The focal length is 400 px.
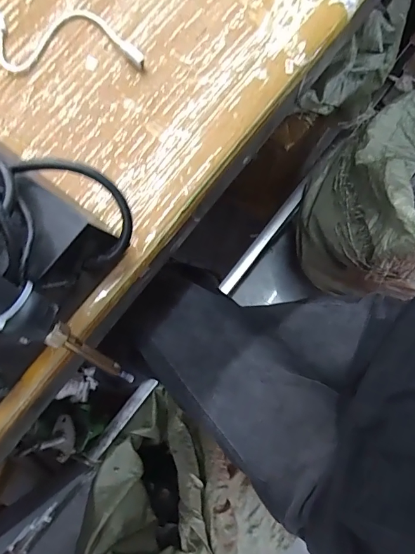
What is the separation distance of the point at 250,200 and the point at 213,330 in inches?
25.82

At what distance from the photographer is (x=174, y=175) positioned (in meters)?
0.282

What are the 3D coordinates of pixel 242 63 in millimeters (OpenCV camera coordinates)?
(25, -152, 296)

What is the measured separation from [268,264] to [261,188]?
19.9cm

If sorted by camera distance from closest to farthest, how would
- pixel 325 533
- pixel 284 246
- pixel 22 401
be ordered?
pixel 22 401 < pixel 325 533 < pixel 284 246

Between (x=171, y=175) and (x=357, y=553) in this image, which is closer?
(x=171, y=175)

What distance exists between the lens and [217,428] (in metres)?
0.454

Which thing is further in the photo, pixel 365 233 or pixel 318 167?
pixel 318 167

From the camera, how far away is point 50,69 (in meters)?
0.299

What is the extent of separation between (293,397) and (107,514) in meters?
0.552

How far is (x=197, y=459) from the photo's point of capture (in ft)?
2.366

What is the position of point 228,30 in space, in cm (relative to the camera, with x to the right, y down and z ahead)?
(1.6, -17.8, 30.1)

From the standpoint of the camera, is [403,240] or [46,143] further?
[403,240]

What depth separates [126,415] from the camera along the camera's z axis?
0.821m

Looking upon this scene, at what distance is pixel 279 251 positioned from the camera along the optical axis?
1099mm

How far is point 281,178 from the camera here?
40.77 inches

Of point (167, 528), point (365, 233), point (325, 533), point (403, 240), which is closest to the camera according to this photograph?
point (325, 533)

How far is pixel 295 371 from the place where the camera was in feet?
1.510

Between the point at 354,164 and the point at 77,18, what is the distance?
1.736 feet

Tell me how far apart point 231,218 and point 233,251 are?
3.58 inches

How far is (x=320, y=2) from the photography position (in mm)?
303

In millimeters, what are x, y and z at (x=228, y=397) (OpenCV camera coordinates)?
(25, 137, 449)

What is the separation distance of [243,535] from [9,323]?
86.0cm
